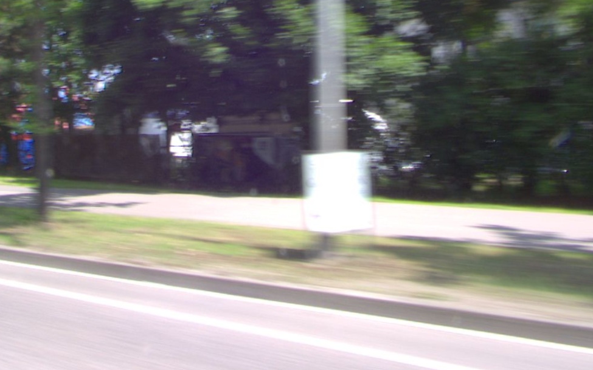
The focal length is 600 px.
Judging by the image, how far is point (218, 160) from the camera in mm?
21864

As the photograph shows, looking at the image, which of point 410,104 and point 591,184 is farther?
point 410,104

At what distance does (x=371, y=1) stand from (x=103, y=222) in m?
7.08

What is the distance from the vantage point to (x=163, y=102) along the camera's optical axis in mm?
14884

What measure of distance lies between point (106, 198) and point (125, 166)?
11.8 m

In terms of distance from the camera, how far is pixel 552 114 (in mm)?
14417

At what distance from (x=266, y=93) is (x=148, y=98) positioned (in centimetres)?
341

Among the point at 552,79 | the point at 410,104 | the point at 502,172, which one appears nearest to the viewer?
the point at 552,79

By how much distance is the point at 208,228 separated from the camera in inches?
344

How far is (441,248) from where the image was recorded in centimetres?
766

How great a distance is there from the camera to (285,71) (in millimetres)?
13032

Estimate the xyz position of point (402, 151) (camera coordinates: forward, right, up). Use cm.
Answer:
(1817, 311, 98)

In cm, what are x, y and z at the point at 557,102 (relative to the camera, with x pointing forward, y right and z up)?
(1378, 571, 178)

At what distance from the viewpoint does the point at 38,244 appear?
7.37 m

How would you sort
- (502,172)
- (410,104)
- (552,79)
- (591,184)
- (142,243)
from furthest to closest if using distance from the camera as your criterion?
(502,172) → (410,104) → (552,79) → (591,184) → (142,243)

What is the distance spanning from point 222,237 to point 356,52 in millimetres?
5591

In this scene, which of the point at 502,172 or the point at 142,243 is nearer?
the point at 142,243

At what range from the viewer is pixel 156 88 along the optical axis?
14051mm

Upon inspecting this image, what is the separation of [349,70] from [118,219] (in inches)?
210

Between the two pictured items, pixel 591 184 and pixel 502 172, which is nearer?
pixel 591 184

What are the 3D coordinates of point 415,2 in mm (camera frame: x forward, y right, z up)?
(14900, 2907, 4379)

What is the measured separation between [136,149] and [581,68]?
52.8ft

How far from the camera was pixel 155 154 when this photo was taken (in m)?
23.1
